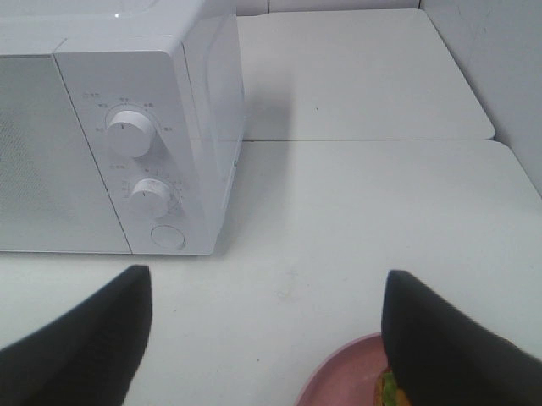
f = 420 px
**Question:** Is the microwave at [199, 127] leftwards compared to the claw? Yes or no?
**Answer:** Yes

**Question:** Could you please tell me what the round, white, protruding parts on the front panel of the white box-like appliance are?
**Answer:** Control knobs

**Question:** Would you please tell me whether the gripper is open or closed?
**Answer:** It is open.

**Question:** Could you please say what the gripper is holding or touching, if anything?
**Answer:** The gripper does not appear to be holding or touching anything.

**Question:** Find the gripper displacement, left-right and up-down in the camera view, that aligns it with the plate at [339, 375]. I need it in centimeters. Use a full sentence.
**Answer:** Along its own axes, the gripper should go toward the plate at [339, 375] by 6.1 centimeters right and 20.7 centimeters down.

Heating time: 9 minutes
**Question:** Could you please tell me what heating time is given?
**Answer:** 9 minutes

